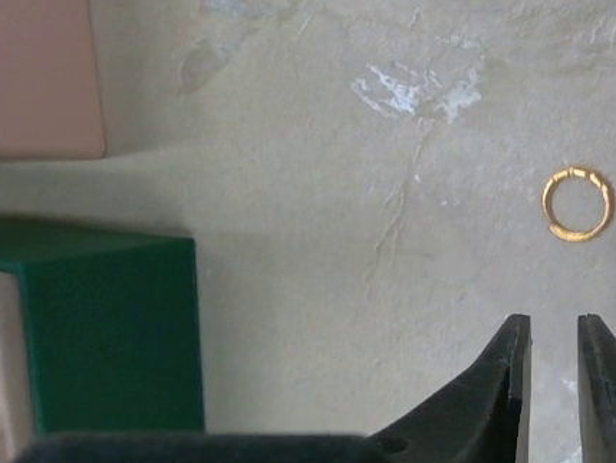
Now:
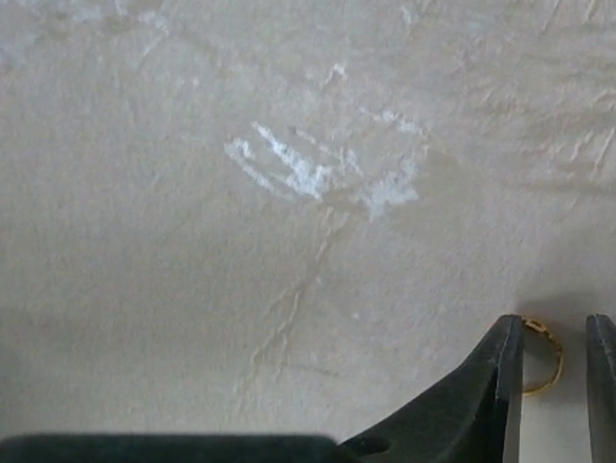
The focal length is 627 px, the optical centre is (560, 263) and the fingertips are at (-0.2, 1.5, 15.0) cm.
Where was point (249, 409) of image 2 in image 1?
[373, 294]
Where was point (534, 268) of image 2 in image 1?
[572, 139]
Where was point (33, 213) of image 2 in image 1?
[239, 158]
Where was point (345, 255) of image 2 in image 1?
[433, 153]
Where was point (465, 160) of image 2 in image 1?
[512, 60]
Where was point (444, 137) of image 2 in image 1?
[495, 46]
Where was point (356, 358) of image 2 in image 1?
[447, 240]
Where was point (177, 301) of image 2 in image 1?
[324, 210]
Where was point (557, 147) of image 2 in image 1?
[579, 35]
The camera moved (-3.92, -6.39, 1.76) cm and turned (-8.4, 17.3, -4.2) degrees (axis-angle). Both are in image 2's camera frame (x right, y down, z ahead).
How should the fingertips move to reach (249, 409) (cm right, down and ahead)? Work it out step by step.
Same point in image 1: (373, 294)
Lens distortion: small
Corrected for the turn = (373, 294) rotated by (8.4, -17.3, 4.2) degrees = (138, 175)
Shift in y = 175 - 409 = -234 px
Pixels from centre = 175 - 263 = -88 px
Depth = (focal length · move down - pixels from centre · move ahead) / shift = (627 · (-6.39) - (-88) · 1.76) / (-234) = (-4006.53 - (-154.88)) / (-234) = -3851.65 / (-234) = 16.5 cm
Right of the camera = (x - centre x) · depth / focal length = (249 - 560) · 16.5 / 627 = -8.2 cm
Down from the camera = (y - centre y) · depth / focal length = (409 - 263) · 16.5 / 627 = 3.8 cm
Offset = (right, down, depth) - fingertips = (-8.2, 3.8, 16.5) - (-0.2, 1.5, 15.0) = (-8.0, 2.3, 1.5) cm
Between the fingers? no
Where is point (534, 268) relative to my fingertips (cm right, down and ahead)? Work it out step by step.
Same point in image 1: (572, 139)
Lens distortion: small
Corrected for the turn = (572, 139) rotated by (8.4, -17.3, 4.2) degrees = (388, 26)
Shift in y = 26 - 268 = -242 px
Pixels from centre = 26 - 263 = -237 px
Depth = (focal length · move down - pixels from centre · move ahead) / shift = (627 · (-6.39) - (-237) · 1.76) / (-242) = (-4006.53 - (-417.12)) / (-242) = -3589.41 / (-242) = 14.8 cm
Right of the camera = (x - centre x) · depth / focal length = (534 - 560) · 14.8 / 627 = -0.6 cm
Down from the camera = (y - centre y) · depth / focal length = (268 - 263) · 14.8 / 627 = 0.1 cm
Offset = (right, down, depth) - fingertips = (-0.6, 0.1, 14.8) - (-0.2, 1.5, 15.0) = (-0.4, -1.4, -0.2) cm
Between the fingers? maybe
